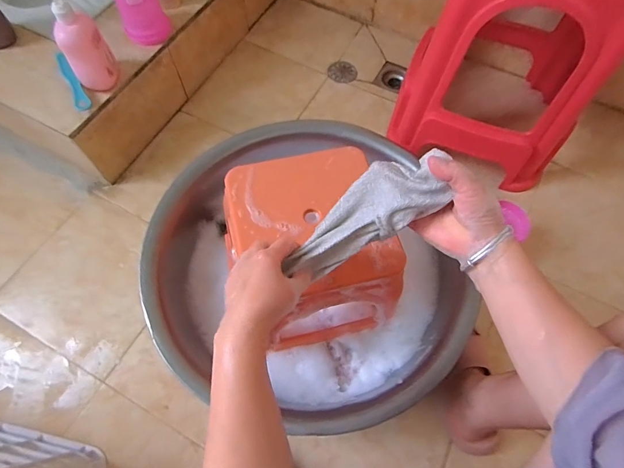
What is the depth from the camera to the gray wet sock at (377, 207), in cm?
38.2
